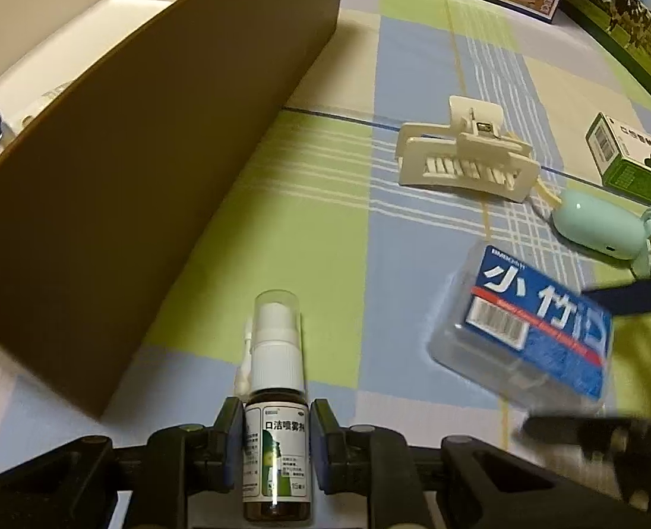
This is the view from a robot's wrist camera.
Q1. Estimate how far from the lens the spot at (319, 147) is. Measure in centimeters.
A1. 25.5cm, roughly.

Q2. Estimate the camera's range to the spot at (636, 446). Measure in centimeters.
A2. Roughly 11.4cm.

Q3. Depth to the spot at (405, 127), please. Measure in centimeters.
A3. Close to 23.7cm.

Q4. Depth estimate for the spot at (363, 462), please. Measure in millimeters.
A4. Maybe 94mm.

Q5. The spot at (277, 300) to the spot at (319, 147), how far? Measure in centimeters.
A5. About 10.8cm apart.

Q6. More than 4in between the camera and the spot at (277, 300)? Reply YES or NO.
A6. YES

